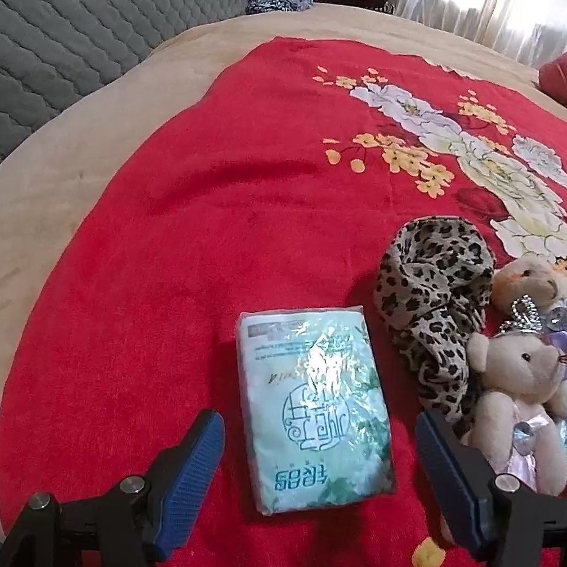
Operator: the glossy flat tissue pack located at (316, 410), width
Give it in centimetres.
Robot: 5.2
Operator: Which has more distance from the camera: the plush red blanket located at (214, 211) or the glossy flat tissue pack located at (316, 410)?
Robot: plush red blanket
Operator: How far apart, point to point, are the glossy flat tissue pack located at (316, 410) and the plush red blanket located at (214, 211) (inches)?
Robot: 5.8
